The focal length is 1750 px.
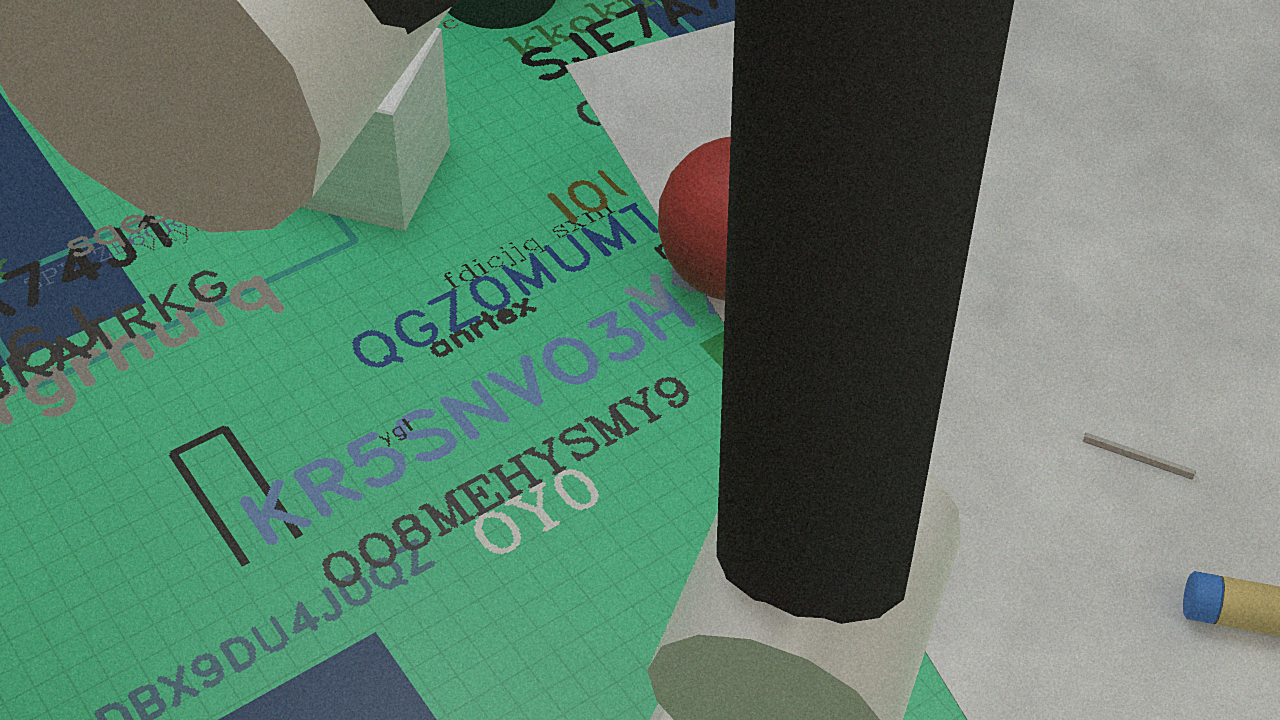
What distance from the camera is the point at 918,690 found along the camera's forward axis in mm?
625

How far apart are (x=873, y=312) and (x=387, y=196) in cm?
42.0

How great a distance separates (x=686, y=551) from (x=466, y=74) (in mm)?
286

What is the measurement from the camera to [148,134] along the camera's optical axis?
0.312 metres

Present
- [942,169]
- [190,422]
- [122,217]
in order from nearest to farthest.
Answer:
[942,169], [190,422], [122,217]

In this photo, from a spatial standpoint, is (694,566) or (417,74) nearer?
(694,566)

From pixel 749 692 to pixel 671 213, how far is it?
0.285 metres

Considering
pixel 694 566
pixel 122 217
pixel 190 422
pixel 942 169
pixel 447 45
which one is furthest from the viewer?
pixel 447 45

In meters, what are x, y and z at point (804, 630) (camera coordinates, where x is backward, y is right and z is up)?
(-0.448, 0.042, -0.069)

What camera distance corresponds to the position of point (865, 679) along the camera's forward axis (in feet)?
1.471

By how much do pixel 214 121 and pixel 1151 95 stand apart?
0.624 meters

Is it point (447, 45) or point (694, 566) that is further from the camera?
point (447, 45)

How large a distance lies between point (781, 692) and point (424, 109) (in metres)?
0.371

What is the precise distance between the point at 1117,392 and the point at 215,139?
49.2cm

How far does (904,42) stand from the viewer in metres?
0.309

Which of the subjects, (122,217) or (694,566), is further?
(122,217)

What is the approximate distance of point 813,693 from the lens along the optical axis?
17.85 inches

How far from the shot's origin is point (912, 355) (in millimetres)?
378

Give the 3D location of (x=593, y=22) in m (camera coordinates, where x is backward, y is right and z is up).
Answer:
(-0.857, -0.023, 0.165)

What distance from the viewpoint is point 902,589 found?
1.515ft

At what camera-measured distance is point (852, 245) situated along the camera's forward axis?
0.348 m

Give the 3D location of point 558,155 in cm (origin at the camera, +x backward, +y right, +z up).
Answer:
(-79.6, -3.7, 9.3)

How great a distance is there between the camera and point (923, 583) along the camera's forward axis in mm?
477
